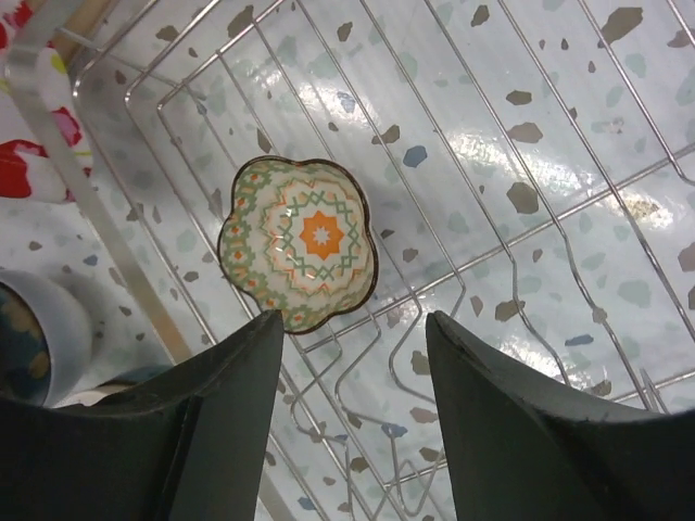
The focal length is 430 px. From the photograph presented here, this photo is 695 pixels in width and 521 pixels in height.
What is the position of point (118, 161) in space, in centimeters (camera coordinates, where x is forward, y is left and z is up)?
(33.1, 18.6, 8.3)

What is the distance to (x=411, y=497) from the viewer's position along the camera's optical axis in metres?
0.317

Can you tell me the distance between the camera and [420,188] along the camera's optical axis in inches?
10.75

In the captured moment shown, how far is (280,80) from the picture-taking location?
11.21 inches

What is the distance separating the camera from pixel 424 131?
266 millimetres

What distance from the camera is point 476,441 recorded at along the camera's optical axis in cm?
8.8

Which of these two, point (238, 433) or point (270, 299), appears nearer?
point (238, 433)

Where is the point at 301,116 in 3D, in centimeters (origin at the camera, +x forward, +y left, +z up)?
(28.6, 3.7, 10.1)

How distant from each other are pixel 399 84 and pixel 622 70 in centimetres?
12.4

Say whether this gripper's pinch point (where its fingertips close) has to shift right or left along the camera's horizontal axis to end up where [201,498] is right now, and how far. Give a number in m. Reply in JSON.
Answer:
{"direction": "left", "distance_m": 0.026}

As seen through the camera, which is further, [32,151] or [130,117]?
[130,117]

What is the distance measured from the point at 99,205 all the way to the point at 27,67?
0.245 feet

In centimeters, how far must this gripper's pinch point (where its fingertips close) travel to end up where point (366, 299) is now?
7.2

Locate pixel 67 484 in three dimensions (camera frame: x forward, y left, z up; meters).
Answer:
(0.046, 0.031, -0.024)

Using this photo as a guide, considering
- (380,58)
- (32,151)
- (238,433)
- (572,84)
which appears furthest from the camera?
(380,58)

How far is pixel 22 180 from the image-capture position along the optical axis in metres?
0.205

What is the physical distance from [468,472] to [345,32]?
0.262 metres

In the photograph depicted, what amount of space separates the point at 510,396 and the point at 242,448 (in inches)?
2.49

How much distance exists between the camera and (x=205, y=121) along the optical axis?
0.304 meters

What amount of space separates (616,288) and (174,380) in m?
0.255

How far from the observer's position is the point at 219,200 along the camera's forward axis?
1.029ft

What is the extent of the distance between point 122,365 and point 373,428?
226mm

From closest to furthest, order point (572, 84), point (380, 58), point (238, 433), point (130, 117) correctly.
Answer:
point (238, 433), point (572, 84), point (380, 58), point (130, 117)

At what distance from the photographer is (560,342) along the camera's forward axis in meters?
0.267

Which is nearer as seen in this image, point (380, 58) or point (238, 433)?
point (238, 433)

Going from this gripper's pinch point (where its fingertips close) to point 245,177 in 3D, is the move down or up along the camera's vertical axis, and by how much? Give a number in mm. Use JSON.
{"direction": "up", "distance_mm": 67}

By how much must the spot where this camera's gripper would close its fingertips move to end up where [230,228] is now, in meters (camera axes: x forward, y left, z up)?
(0.094, 0.070, 0.040)
